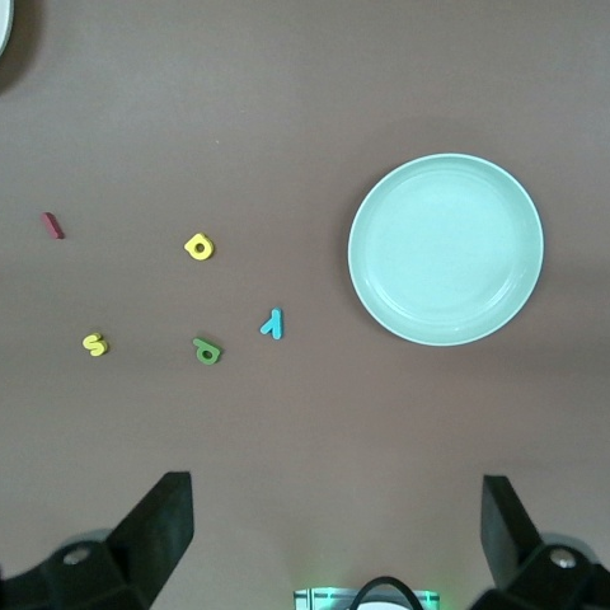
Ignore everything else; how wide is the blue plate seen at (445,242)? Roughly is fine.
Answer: ~20 centimetres.
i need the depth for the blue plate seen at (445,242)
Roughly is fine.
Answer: ~52 centimetres.
